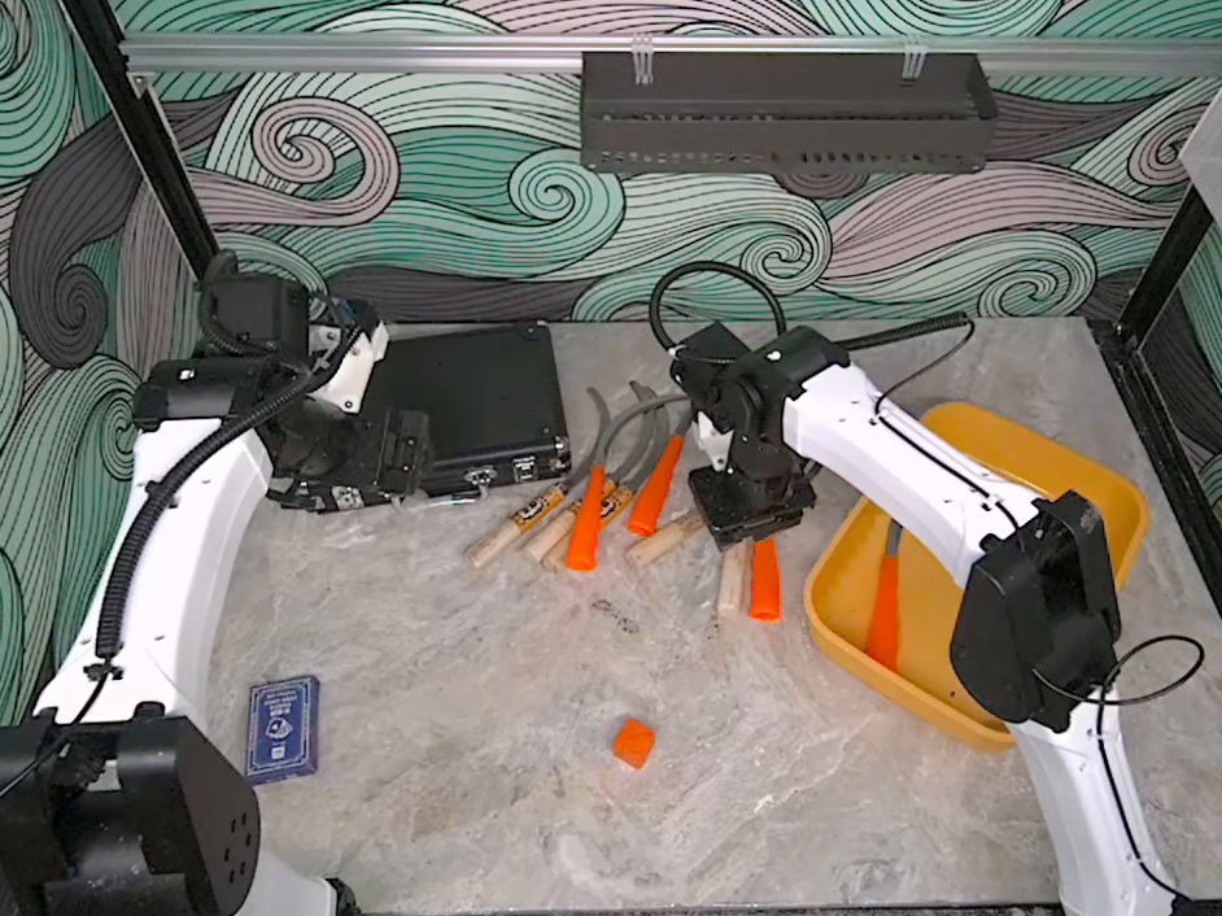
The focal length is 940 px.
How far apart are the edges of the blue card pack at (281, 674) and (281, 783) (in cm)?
10.0
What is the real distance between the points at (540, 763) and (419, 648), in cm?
17.4
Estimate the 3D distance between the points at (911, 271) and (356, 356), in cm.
75.7
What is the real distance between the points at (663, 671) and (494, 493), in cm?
28.3
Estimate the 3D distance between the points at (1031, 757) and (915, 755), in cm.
28.0
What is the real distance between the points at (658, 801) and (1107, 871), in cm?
37.5
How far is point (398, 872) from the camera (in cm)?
81.3
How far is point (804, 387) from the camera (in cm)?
67.0
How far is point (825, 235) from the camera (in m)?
1.184
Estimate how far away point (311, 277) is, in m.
1.227
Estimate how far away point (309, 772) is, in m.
0.860
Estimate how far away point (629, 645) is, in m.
0.952
